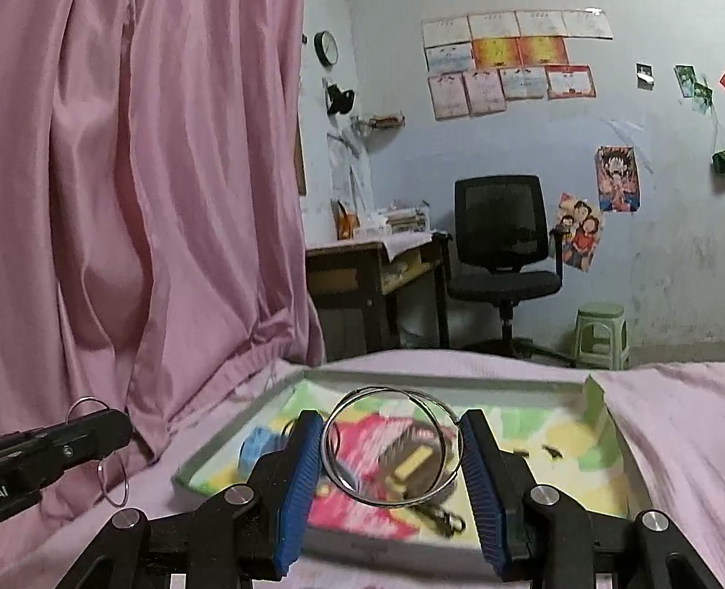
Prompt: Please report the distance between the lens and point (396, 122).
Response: about 205.4 centimeters

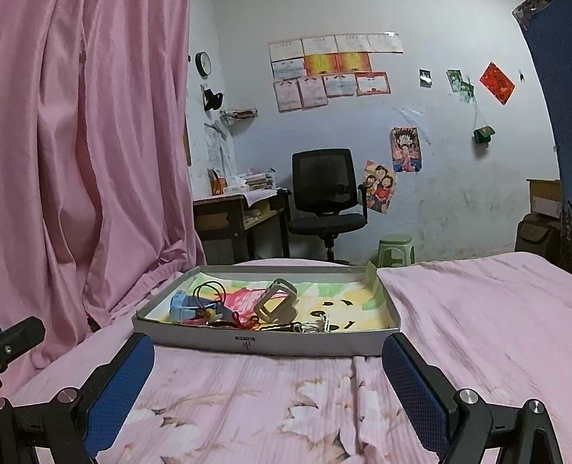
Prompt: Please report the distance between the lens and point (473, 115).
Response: about 189.1 centimeters

